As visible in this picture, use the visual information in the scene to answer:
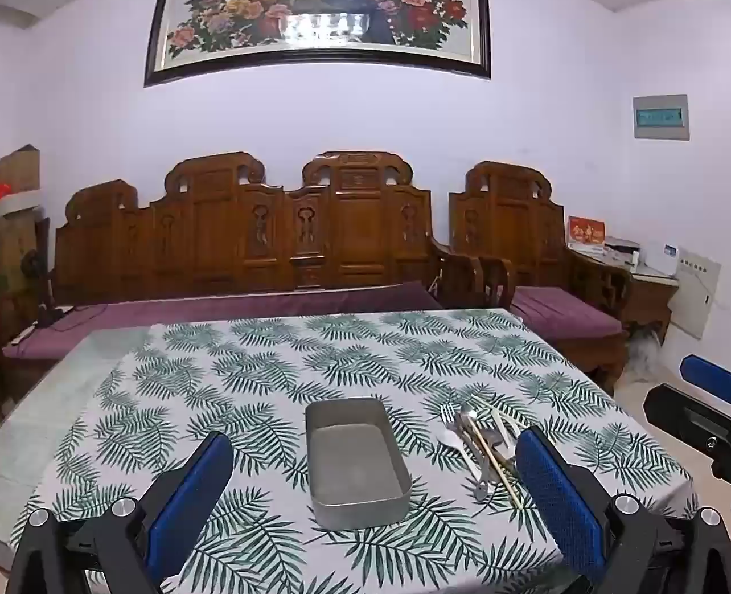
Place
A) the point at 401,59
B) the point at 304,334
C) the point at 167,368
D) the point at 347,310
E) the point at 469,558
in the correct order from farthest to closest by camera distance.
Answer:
the point at 401,59
the point at 347,310
the point at 304,334
the point at 167,368
the point at 469,558

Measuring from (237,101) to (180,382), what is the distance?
1.427 metres

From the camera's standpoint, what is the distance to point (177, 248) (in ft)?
5.044

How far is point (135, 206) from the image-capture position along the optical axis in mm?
1495

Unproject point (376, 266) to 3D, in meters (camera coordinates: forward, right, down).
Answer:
(1.656, 0.049, -0.146)

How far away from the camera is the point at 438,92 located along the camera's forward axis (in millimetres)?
1556

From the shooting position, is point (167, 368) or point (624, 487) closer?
point (624, 487)

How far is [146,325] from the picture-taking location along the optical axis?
1.213m

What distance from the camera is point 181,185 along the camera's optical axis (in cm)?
151.3

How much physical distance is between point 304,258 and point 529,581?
150.8cm

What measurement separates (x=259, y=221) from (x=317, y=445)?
1305mm

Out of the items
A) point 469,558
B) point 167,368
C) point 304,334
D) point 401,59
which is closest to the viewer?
point 469,558

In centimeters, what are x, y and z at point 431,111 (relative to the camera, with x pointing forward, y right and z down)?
(158.5, 32.6, -94.9)

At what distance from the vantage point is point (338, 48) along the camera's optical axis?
142.9cm

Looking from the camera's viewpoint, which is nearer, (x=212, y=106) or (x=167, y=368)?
(x=167, y=368)

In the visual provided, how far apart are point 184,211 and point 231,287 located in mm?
463

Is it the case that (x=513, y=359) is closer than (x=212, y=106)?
Yes

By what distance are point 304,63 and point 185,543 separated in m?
1.864

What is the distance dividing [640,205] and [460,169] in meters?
1.229

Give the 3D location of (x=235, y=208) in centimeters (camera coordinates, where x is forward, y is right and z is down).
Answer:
(156.5, -61.7, -43.2)

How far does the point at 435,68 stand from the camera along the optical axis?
4.957ft

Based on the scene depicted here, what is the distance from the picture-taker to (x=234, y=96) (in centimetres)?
144.9

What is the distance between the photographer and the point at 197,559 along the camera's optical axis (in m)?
0.288
